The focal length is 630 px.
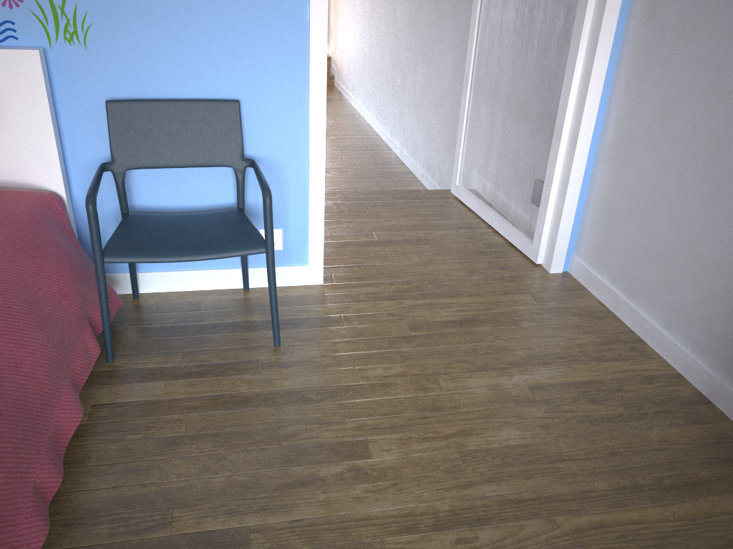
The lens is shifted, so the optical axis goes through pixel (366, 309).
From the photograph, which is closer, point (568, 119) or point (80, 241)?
point (80, 241)

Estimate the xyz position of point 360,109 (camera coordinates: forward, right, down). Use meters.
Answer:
(6.35, -0.06, -2.00)

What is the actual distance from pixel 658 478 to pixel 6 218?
1780mm

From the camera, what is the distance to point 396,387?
5.97 feet

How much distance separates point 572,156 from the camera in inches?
92.2

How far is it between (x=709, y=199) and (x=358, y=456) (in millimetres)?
1231

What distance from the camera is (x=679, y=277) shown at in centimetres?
195

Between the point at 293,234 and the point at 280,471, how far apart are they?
1005mm

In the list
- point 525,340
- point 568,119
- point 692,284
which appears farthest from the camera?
point 568,119

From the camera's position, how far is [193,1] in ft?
6.07

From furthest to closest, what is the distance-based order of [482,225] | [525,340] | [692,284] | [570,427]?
1. [482,225]
2. [525,340]
3. [692,284]
4. [570,427]

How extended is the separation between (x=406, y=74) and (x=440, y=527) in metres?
4.03

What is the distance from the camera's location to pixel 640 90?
6.84ft

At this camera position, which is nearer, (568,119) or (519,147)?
(568,119)

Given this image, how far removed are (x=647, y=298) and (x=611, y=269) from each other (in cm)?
22

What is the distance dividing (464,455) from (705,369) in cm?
81

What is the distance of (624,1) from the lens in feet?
6.90

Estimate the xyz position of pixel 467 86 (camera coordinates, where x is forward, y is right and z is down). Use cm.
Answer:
(308, 49, -108)

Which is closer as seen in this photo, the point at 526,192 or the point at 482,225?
the point at 526,192

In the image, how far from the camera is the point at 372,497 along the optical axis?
1.44m

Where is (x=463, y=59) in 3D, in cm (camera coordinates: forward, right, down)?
(359, 55, -142)

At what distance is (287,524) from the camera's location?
4.46 feet

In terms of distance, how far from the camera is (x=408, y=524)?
138 centimetres
